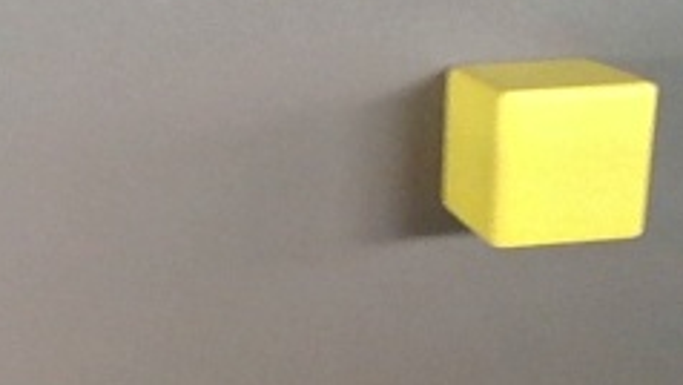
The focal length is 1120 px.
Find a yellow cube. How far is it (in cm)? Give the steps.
Pixel: (552, 139)
Endpoints: (446, 153), (649, 153)
Span in the image = 649 - 446 = 203 px
Real span: about 6.4 cm
Distance = focal length * real span / span in the image = 1120 * 6.4 / 203 = 35.3 cm
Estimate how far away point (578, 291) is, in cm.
41.3
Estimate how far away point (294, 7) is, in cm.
36.7
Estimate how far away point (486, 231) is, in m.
0.35
